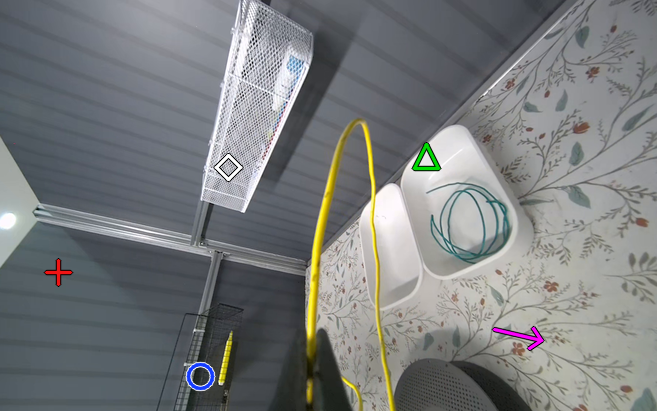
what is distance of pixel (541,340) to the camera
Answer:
about 34 cm
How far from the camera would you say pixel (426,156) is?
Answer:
about 52 cm
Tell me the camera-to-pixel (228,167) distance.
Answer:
about 48 cm
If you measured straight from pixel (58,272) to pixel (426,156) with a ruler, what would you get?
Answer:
about 107 cm
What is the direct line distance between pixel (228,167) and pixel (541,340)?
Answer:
about 55 cm
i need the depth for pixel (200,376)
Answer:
about 73 cm
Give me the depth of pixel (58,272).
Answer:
about 69 cm
